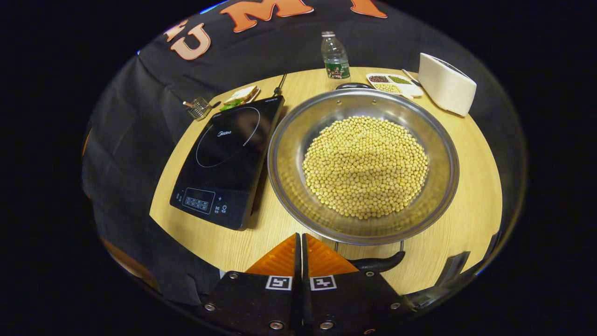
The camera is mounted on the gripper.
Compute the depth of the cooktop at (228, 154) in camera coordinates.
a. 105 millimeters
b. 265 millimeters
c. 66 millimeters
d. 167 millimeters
b. 265 millimeters
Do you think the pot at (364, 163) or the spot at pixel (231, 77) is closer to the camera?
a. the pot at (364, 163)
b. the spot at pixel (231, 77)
a. the pot at (364, 163)
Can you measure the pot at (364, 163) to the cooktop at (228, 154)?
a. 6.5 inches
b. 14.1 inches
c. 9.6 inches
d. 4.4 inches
c. 9.6 inches
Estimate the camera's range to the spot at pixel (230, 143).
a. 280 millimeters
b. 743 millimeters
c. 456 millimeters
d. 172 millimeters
a. 280 millimeters
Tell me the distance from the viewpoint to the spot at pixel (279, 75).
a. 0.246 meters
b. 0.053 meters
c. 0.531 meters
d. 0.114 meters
c. 0.531 meters
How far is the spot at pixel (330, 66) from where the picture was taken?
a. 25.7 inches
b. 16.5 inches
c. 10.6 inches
c. 10.6 inches
